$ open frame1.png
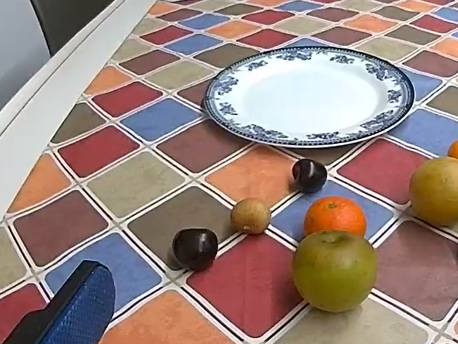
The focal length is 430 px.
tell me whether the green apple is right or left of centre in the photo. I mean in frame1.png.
right
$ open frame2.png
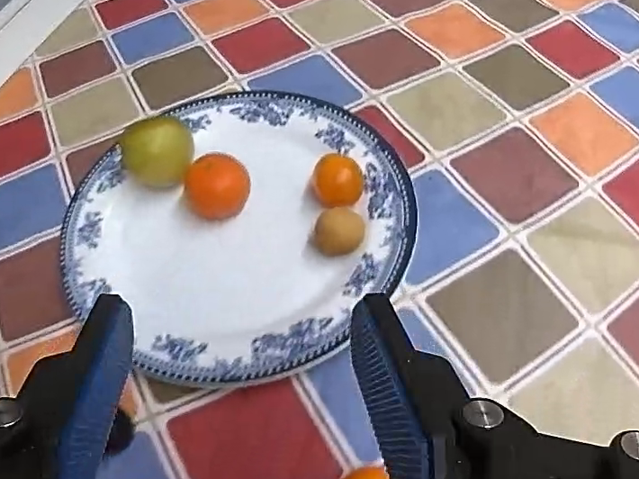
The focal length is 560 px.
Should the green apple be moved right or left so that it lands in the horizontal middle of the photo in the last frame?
right
